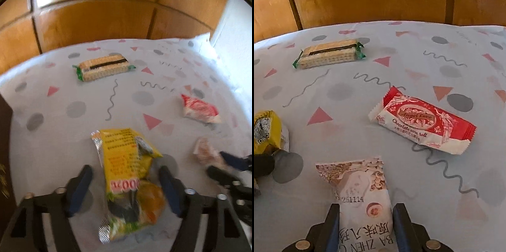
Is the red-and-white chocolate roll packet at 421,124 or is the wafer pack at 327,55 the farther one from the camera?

wafer pack

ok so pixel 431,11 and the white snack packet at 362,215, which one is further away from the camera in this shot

pixel 431,11

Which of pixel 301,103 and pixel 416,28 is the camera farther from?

pixel 416,28

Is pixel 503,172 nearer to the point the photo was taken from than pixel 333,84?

yes

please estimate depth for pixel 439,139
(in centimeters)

14.9

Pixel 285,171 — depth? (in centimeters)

14.6

